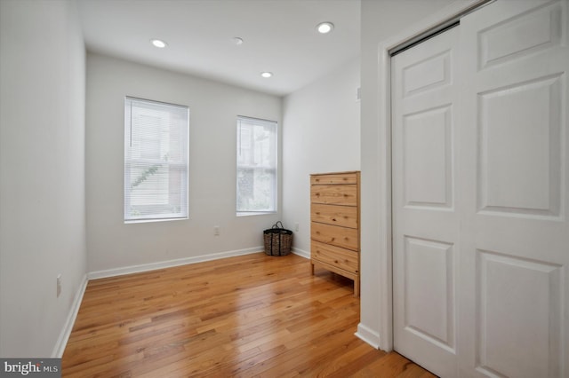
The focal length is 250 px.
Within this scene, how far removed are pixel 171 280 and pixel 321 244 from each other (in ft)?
5.81

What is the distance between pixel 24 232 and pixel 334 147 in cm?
303

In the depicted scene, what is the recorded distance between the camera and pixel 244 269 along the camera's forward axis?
130 inches

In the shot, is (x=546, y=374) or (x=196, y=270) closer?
(x=546, y=374)

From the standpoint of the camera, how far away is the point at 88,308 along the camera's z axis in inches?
87.7

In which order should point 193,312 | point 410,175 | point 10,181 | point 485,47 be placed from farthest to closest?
point 193,312
point 410,175
point 485,47
point 10,181

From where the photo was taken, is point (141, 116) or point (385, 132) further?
point (141, 116)

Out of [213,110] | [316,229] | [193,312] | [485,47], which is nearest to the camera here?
[485,47]

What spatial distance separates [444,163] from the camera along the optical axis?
1.43m

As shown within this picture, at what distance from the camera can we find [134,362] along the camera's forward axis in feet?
5.07

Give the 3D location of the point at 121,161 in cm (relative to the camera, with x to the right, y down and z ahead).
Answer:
(-199, -33, 310)

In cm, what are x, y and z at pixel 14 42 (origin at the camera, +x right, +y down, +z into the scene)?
(-109, -60, 103)

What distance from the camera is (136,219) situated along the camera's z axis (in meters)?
3.21

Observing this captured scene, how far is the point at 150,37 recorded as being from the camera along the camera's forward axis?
104 inches

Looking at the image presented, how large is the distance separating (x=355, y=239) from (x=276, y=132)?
2.51 m

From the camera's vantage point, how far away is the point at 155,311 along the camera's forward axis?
218cm

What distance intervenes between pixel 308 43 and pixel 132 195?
2.79 metres

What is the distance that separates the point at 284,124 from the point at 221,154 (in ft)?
4.07

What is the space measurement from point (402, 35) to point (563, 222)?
1.27 metres

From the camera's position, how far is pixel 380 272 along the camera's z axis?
1.70 meters

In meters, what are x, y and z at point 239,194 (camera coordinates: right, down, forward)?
(-0.71, 0.09, 4.04)

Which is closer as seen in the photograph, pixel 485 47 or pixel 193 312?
pixel 485 47

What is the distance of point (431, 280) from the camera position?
4.87 ft
